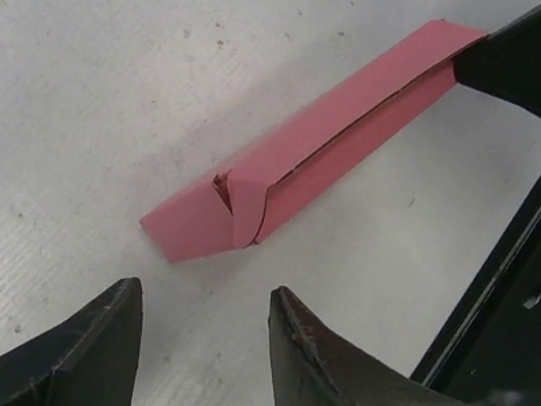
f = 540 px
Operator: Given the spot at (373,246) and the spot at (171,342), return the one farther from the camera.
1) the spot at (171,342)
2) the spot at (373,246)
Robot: 2)
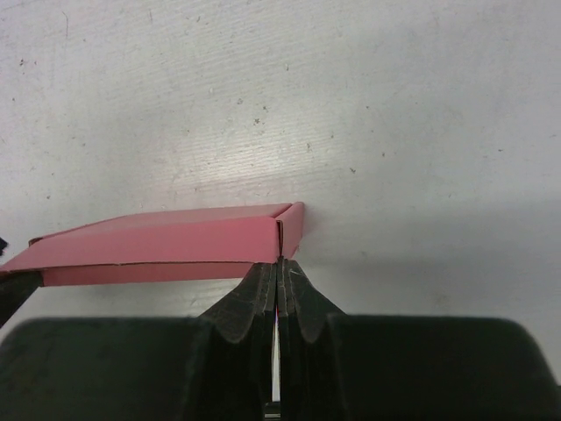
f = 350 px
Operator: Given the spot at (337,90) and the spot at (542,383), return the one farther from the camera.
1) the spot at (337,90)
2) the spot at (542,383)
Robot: 1)
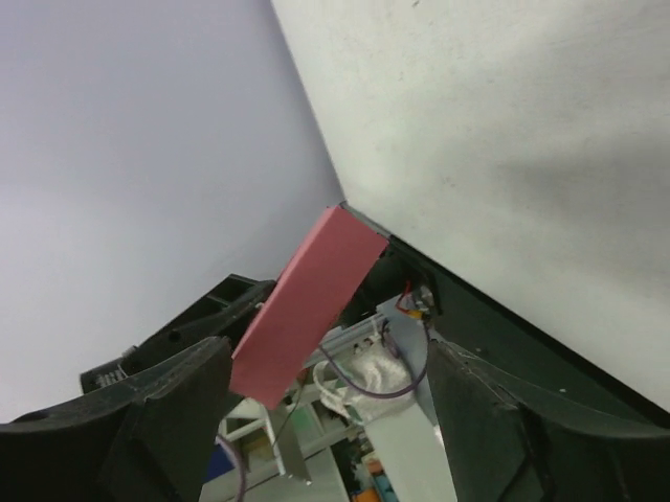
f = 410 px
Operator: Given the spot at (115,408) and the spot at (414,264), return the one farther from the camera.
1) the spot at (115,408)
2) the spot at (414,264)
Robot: 2)
